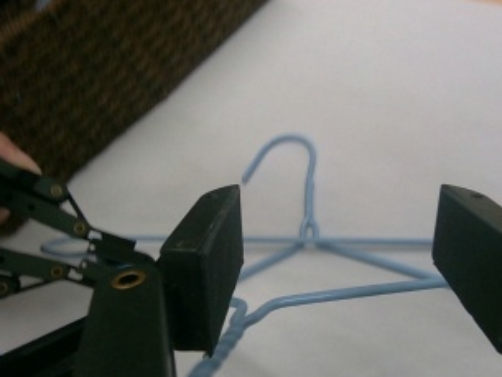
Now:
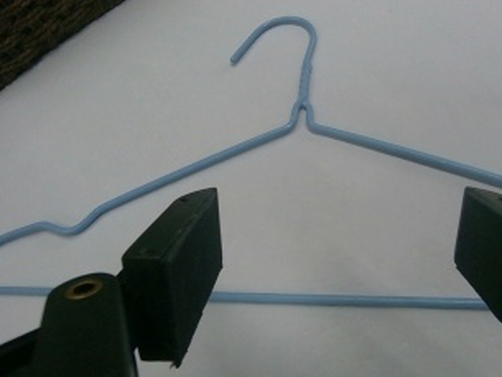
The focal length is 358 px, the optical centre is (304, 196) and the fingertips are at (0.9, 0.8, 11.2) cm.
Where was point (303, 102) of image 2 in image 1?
[309, 220]
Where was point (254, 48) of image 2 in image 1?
[262, 165]
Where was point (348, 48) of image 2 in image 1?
[343, 164]
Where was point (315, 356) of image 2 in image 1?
out of view
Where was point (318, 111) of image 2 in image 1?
[322, 227]
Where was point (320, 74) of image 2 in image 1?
[321, 192]
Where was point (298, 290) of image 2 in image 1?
out of view
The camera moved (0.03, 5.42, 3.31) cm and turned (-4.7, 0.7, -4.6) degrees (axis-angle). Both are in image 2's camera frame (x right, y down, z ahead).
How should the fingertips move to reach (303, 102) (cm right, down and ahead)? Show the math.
Match in image 1: (309, 220)
Lens distortion: small
Corrected for the turn = (309, 220) rotated by (4.7, -0.7, 4.6) degrees = (304, 191)
Shift in y = 191 - 102 = 89 px
Pixels from centre = 191 - 196 = -5 px
Depth = (focal length * move down - pixels from centre * move ahead) / shift = (358 * 5.42 - (-5) * 3.31) / 89 = (1940.36 - (-16.55)) / 89 = 1956.91 / 89 = 22.0 cm
Right of the camera = (x - centre x) * depth / focal length = (303 - 304) * 22.0 / 358 = -0.1 cm
Down from the camera = (y - centre y) * depth / focal length = (102 - 196) * 22.0 / 358 = -5.8 cm
Offset = (right, down, depth) - fingertips = (-0.1, -5.8, 22.0) - (0.9, 0.8, 11.2) = (-1.0, -6.6, 10.8) cm
Between the fingers? no
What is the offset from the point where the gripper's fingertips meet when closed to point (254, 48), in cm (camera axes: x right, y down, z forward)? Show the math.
Match in image 1: (262, 165)
Lens distortion: small
Corrected for the turn = (262, 165) rotated by (4.7, -0.7, 4.6) degrees = (261, 132)
Shift in y = 132 - 48 = 84 px
Pixels from centre = 132 - 196 = -64 px
Depth = (focal length * move down - pixels from centre * move ahead) / shift = (358 * 5.42 - (-64) * 3.31) / 84 = (1940.36 - (-211.84)) / 84 = 2152.2 / 84 = 25.6 cm
Right of the camera = (x - centre x) * depth / focal length = (254 - 304) * 25.6 / 358 = -3.6 cm
Down from the camera = (y - centre y) * depth / focal length = (48 - 196) * 25.6 / 358 = -10.6 cm
Offset = (right, down, depth) - fingertips = (-3.6, -10.6, 25.6) - (0.9, 0.8, 11.2) = (-4.5, -11.4, 14.4) cm
Between the fingers? no
